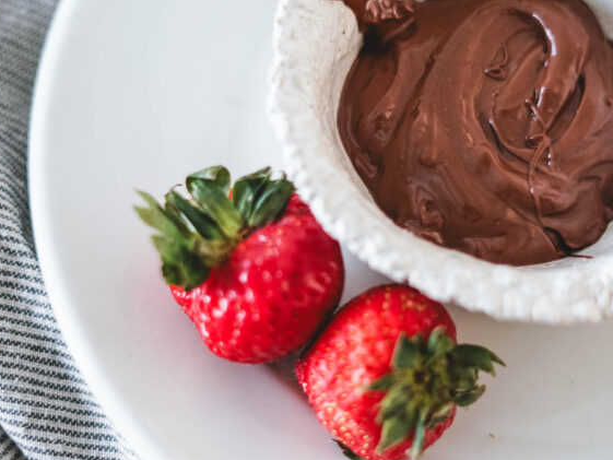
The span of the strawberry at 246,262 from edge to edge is 3.4 cm.
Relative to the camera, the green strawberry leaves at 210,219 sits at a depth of 29.5 cm.
